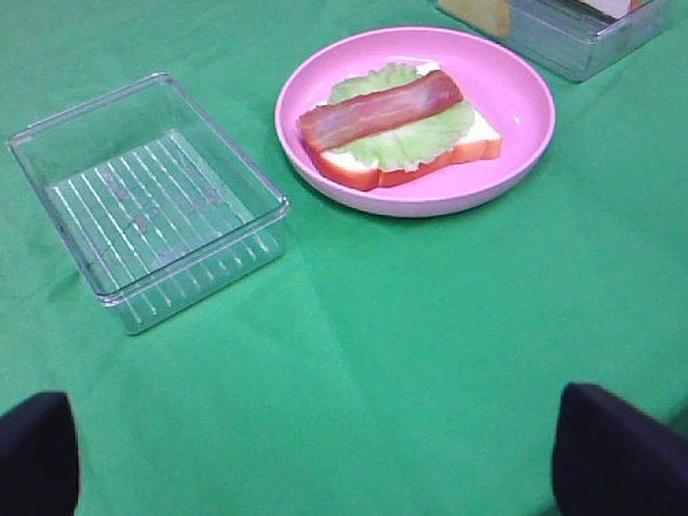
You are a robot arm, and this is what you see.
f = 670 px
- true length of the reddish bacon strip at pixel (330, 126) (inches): 4.9
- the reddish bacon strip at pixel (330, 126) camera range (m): 0.512
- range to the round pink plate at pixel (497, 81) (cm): 55.7
